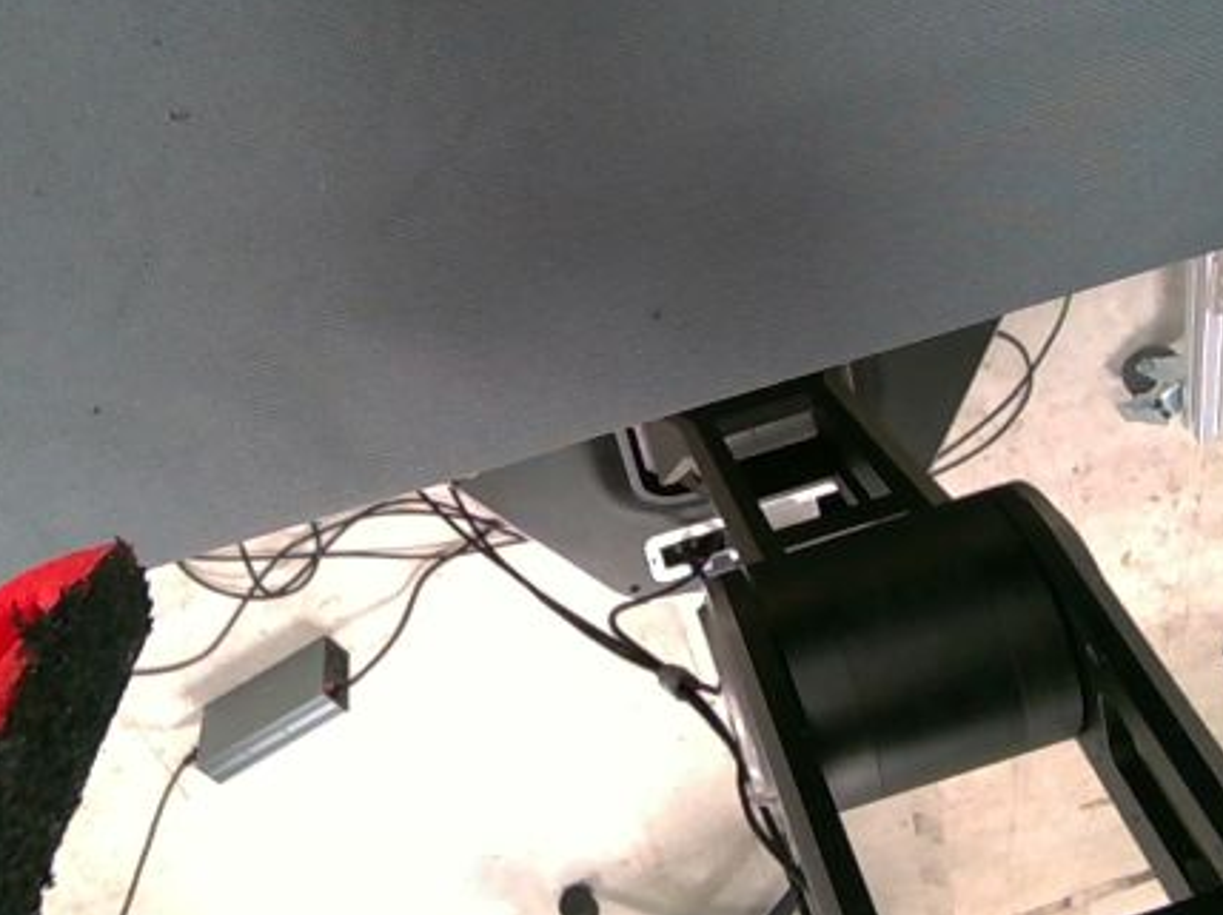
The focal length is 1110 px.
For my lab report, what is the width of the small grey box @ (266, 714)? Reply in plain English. In reality, the small grey box @ (266, 714) is 0.10 metres wide.
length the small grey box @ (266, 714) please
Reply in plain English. Judging from the image, the small grey box @ (266, 714) is about 0.23 metres long.
